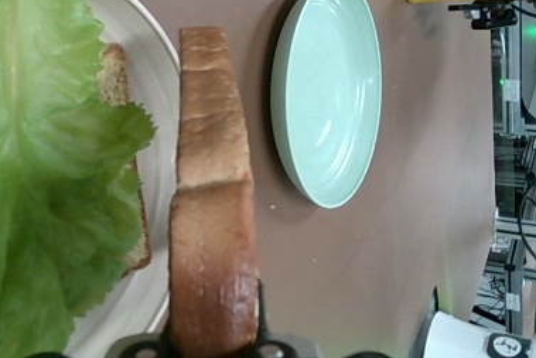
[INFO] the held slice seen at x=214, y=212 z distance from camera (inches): 5.1
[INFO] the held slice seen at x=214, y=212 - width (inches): 0.8
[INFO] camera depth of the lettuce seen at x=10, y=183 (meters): 0.203
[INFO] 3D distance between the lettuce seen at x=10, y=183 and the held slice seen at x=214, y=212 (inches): 4.4
